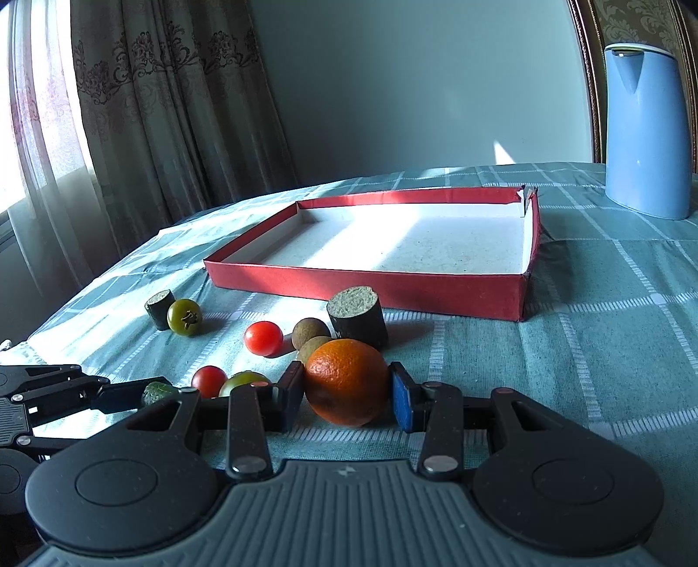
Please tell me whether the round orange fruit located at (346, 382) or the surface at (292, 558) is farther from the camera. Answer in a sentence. Of the round orange fruit located at (346, 382) and the surface at (292, 558), the more distant from the viewpoint is the round orange fruit located at (346, 382).
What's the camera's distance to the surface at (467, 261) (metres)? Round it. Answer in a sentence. The camera sees the surface at (467, 261) at a depth of 0.27 m.
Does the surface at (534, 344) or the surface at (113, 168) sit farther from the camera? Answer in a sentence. Depth comparison of the surface at (534, 344) and the surface at (113, 168): the farther is the surface at (113, 168).
